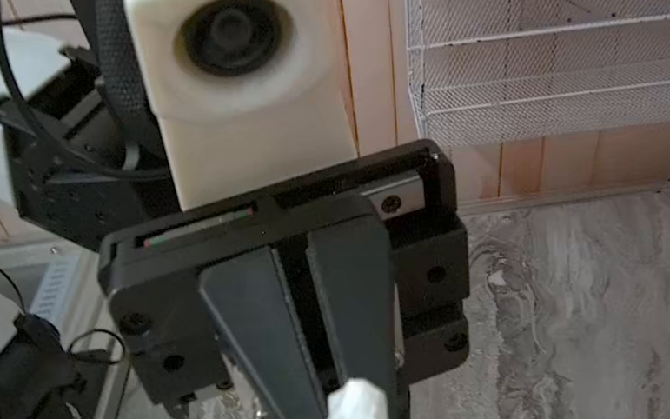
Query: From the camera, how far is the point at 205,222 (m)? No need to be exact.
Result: Approx. 0.16 metres
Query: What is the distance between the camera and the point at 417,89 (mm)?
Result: Approx. 630 millimetres
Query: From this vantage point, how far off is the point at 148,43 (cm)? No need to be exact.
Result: Approx. 10 centimetres
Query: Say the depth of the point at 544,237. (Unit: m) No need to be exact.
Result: Approx. 0.67 metres
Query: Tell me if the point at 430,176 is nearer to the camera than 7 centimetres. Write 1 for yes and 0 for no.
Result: 0
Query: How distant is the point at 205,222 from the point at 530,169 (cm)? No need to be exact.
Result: Approx. 64 centimetres
